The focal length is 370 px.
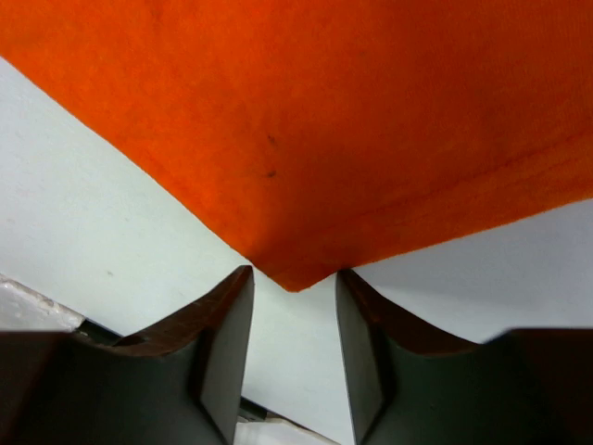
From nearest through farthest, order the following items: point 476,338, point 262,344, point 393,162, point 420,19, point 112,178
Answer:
point 420,19 → point 393,162 → point 112,178 → point 476,338 → point 262,344

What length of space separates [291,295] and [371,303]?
76 millimetres

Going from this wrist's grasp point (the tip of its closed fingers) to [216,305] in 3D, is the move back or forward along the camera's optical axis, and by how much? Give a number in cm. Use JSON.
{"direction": "back", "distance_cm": 5.2}

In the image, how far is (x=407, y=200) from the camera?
10.9cm

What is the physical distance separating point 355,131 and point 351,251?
0.163ft

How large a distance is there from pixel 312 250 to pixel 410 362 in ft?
0.296

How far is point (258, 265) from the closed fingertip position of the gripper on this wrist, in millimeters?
15

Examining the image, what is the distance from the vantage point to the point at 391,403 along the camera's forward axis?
5.9 centimetres

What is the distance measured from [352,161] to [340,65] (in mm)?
28

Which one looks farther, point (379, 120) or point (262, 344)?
point (262, 344)

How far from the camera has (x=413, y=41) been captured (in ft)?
0.251

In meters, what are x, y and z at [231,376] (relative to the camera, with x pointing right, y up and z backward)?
(-0.017, -0.042, -0.098)

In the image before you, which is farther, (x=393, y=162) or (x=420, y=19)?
(x=393, y=162)

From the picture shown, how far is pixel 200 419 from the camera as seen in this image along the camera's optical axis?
69mm

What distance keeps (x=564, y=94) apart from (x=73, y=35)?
118 mm

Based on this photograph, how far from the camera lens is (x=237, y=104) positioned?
98 mm

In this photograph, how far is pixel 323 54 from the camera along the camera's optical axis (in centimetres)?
8.3

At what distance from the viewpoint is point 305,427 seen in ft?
1.174

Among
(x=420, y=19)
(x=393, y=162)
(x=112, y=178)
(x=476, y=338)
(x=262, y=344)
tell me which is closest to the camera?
(x=420, y=19)

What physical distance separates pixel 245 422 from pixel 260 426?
0.061 ft

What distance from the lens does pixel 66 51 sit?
9.8 centimetres

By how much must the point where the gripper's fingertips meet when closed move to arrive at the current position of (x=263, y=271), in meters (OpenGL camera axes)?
(-0.012, 0.000, -0.004)

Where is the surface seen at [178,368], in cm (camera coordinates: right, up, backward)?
(-1.8, -2.3, -5.7)

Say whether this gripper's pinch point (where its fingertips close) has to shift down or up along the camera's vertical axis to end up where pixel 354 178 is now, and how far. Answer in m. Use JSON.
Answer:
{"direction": "up", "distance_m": 0.033}

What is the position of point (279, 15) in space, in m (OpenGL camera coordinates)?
(-0.003, 0.045, -0.079)

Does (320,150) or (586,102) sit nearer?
(586,102)

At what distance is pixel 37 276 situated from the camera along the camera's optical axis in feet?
0.749
